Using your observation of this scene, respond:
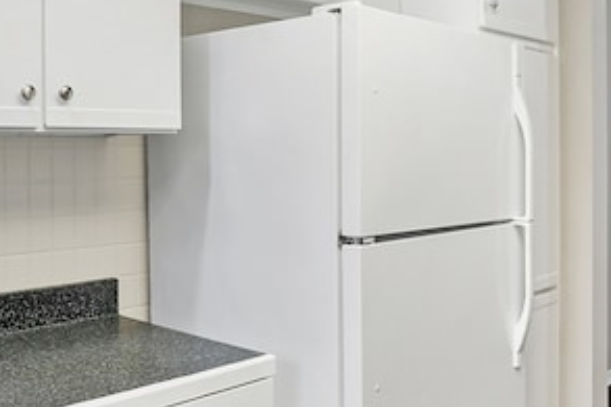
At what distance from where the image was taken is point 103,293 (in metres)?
2.22

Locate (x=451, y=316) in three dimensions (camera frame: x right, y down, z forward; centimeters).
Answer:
(39, 29, 203)

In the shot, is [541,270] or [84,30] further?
[541,270]

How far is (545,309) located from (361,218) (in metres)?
1.22

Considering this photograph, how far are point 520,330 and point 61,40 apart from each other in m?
1.48

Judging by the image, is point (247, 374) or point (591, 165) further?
point (591, 165)

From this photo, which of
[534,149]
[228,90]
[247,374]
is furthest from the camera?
[534,149]

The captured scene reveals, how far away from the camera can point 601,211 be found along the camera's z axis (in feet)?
9.16

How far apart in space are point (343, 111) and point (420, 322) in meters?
0.57

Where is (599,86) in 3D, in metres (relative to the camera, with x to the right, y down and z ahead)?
(1.07, -0.42, 2.73)

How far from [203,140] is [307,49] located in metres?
0.44

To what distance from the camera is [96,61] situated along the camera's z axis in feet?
5.91

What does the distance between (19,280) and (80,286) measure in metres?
0.16

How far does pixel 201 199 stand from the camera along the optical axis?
6.97 feet

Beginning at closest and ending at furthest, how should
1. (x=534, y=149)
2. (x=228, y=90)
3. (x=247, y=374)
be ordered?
1. (x=247, y=374)
2. (x=228, y=90)
3. (x=534, y=149)

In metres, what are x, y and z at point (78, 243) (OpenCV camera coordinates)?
(-0.62, 0.11, 2.18)

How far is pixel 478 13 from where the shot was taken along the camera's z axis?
2362 mm

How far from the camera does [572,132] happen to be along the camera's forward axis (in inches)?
109

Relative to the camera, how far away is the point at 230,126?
80.1 inches

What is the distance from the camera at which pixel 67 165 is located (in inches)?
84.8

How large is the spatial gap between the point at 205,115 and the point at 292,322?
0.61 m

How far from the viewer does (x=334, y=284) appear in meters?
1.81

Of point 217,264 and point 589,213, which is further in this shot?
point 589,213
